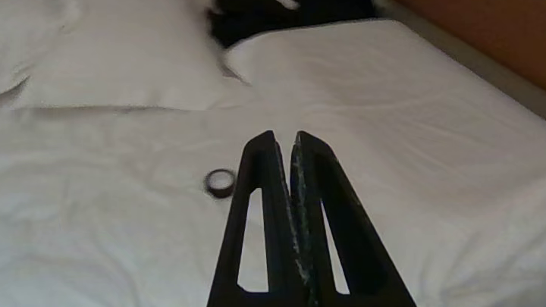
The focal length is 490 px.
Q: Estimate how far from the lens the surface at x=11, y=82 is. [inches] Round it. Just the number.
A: 40
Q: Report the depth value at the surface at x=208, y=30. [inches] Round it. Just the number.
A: 49
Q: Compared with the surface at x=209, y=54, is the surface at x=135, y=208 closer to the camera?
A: Yes
